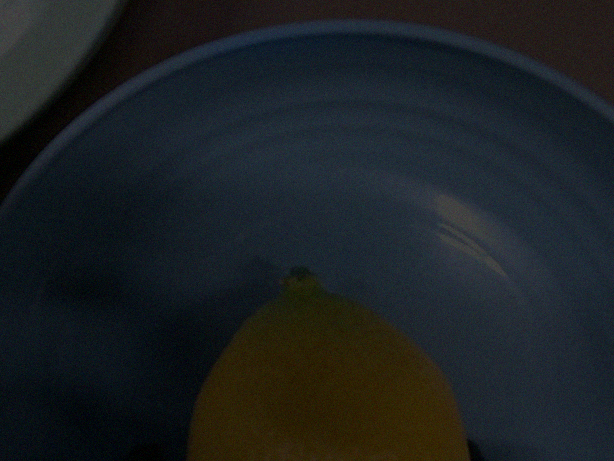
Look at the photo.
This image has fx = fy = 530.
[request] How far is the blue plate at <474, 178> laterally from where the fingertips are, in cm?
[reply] 4.3 cm to the right to line up with the blue plate at <474, 178>.
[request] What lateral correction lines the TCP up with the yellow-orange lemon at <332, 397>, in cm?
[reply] That's 0.9 cm to the right.
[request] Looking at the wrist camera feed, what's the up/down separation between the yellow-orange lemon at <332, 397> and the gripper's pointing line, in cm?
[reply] Go 4.5 cm up.
